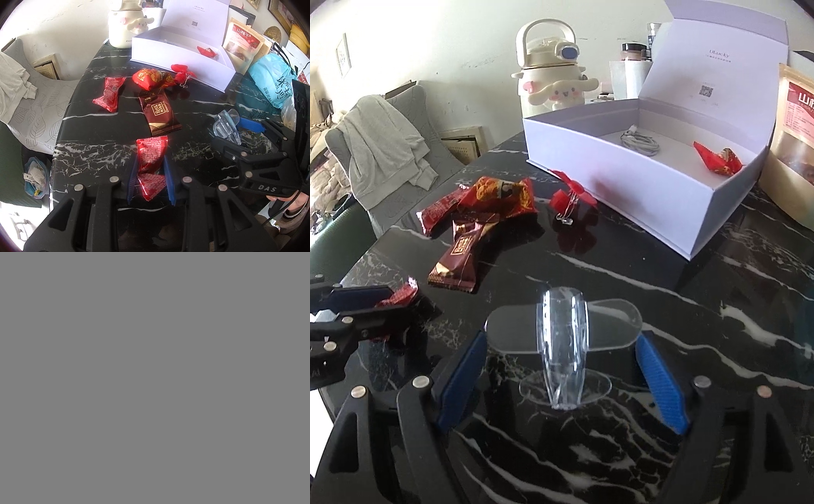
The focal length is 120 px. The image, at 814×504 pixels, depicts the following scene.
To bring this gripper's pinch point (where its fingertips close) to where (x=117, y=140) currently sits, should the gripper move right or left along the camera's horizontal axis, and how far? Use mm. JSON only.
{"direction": "left", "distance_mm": 41}

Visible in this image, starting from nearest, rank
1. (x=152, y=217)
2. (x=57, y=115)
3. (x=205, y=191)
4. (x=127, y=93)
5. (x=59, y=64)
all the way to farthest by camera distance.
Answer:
1. (x=205, y=191)
2. (x=152, y=217)
3. (x=127, y=93)
4. (x=57, y=115)
5. (x=59, y=64)

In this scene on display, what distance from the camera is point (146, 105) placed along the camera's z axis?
161mm

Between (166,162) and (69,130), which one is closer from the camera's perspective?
(166,162)

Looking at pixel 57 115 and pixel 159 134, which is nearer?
pixel 159 134

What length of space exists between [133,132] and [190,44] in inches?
15.00

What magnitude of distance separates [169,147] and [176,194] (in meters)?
0.08

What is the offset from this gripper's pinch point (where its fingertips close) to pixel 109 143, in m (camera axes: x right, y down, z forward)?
(-0.050, -0.012, 0.005)

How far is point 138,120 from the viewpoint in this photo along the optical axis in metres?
0.16

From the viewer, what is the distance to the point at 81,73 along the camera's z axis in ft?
2.15

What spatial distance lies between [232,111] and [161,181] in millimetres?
152

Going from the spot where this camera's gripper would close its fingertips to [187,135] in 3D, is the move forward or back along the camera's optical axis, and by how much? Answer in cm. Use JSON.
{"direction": "forward", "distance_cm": 2.2}

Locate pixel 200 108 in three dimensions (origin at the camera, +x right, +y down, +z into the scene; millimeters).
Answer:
(81, -26, 183)

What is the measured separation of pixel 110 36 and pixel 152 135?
0.30 m

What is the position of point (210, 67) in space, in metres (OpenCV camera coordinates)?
(0.114, -0.110, 0.191)

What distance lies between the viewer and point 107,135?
0.14 meters

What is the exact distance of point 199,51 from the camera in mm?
292

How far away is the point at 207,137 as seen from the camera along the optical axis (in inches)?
6.08

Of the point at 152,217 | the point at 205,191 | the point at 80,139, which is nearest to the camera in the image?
the point at 205,191

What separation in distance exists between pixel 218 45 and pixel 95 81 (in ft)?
1.31

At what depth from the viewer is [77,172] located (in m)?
0.11

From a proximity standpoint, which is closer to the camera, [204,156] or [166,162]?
[166,162]

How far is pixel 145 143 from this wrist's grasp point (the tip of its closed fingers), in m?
0.02

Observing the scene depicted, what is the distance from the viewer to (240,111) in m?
0.20

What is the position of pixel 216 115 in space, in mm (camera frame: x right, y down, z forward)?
(110, -16, 179)

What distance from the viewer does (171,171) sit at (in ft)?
0.29

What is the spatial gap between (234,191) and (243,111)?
0.556 feet
